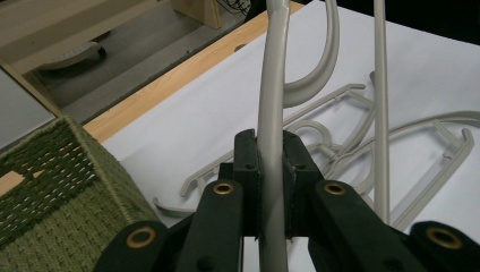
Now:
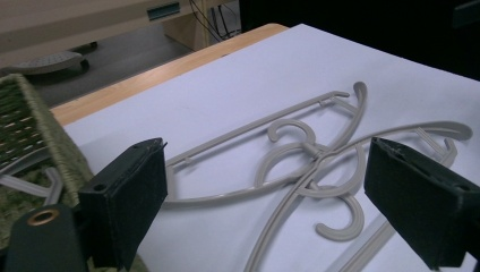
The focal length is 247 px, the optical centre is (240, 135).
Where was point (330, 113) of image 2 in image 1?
[346, 107]
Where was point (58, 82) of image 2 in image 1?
[81, 73]
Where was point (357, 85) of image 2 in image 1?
[372, 74]
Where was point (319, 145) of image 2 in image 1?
[335, 145]
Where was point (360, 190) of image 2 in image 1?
[372, 190]
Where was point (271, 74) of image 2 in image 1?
[286, 67]
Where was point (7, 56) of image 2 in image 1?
[34, 57]
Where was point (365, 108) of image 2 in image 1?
[381, 98]
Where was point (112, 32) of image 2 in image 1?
[123, 18]
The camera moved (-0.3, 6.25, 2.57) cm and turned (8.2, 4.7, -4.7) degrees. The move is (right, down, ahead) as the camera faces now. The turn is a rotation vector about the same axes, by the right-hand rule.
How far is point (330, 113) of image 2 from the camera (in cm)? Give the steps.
Same point in image 1: (346, 107)
Lens distortion: small
Without the rotation = (346, 107) rotated by (-8.2, -4.7, 4.7) degrees = (323, 150)
Parallax in y = 150 - 113 = 37 px
Pixels from centre = 150 - 135 = 15 px
Depth = (focal length · move down - pixels from centre · move ahead) / parallax = (247 · 6.25 - 15 · 2.57) / 37 = (1543.75 - 38.55) / 37 = 1505.2 / 37 = 40.7 cm
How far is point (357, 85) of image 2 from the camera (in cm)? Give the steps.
Same point in image 1: (372, 74)
Lens distortion: small
Without the rotation = (372, 74) rotated by (-8.2, -4.7, 4.7) degrees = (347, 122)
Parallax in y = 122 - 85 = 37 px
Pixels from centre = 122 - 135 = -13 px
Depth = (focal length · move down - pixels from centre · move ahead) / parallax = (247 · 6.25 - (-13) · 2.57) / 37 = (1543.75 - (-33.41)) / 37 = 1577.16 / 37 = 42.6 cm
